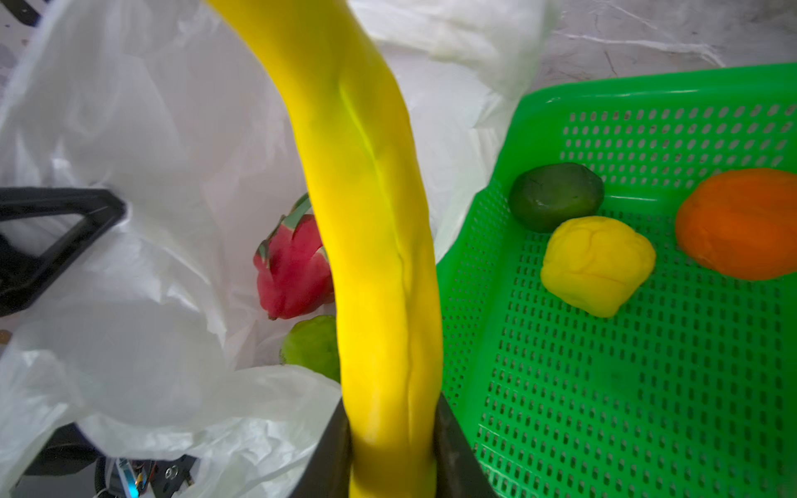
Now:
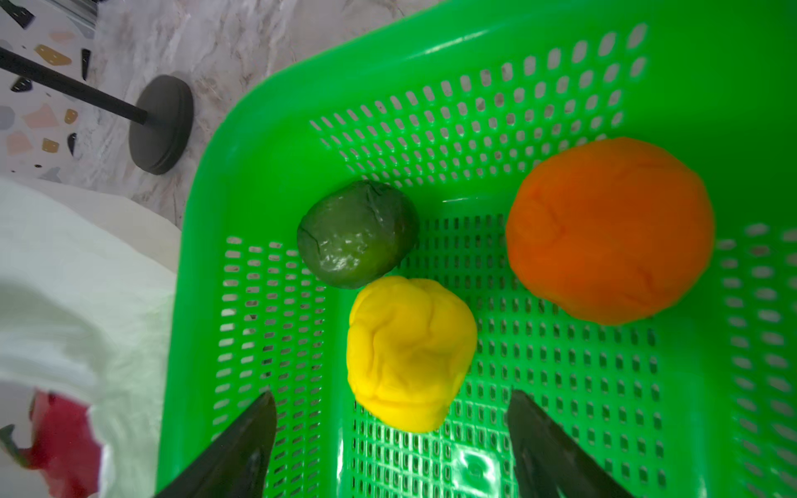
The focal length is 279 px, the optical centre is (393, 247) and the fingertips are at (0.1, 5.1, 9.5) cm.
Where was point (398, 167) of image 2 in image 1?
[597, 162]
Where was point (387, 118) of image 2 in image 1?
[624, 123]
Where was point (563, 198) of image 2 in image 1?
[740, 190]
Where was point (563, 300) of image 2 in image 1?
[734, 246]
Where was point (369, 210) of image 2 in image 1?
[584, 176]
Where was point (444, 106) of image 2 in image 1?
[668, 124]
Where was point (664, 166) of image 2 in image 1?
out of view
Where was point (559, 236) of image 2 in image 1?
[735, 208]
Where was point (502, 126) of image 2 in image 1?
[695, 147]
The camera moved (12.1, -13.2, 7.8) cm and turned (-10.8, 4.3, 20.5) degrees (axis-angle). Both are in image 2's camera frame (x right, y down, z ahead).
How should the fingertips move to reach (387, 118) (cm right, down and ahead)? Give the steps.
Same point in image 1: (624, 123)
Lens distortion: small
Without the rotation = (624, 123) rotated by (10.8, -4.3, -20.5) degrees = (549, -16)
Disparity in x = 549 − 387 = 162 px
Pixels from centre = 549 − 393 = 156 px
Depth = (focal length × move right − pixels from centre × move ahead) ÷ disparity = (279 × 12.1 − 156 × 7.8) ÷ 162 = (3375.9 − 1216.8) ÷ 162 = 2159.1 ÷ 162 = 13.3 cm
Right of the camera ≈ -0.3 cm
Down from the camera ≈ -5.7 cm
Offset = (right, down, depth) − fingertips = (-0.3, -5.7, 13.3) − (0.1, 5.1, 9.5) = (-0.4, -10.8, 3.8) cm
Is that point where the fingertips would close? no
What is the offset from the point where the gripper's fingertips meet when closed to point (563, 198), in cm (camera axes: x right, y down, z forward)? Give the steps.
Same point in image 1: (740, 190)
Lens distortion: small
Without the rotation = (740, 190) rotated by (10.8, -4.3, -20.5) degrees = (671, 22)
Disparity in y = 22 − 198 = -176 px
Pixels from centre = 22 − 247 = -225 px
Depth = (focal length × move down − pixels from centre × move ahead) ÷ disparity = (279 × (-13.2) − (-225) × 7.8) ÷ (-176) = (-3682.8 − (-1755)) ÷ (-176) = -1927.8 ÷ (-176) = 11.0 cm
Right of the camera = (x − centre x) × depth ÷ focal length = (563 − 393) × 11.0 ÷ 279 = 6.7 cm
Down from the camera = (y − centre y) × depth ÷ focal length = (198 − 247) × 11.0 ÷ 279 = -1.9 cm
Offset = (right, down, depth) − fingertips = (6.7, -1.9, 11.0) − (0.1, 5.1, 9.5) = (6.6, -7.0, 1.5) cm
Is that point where the fingertips would close? no
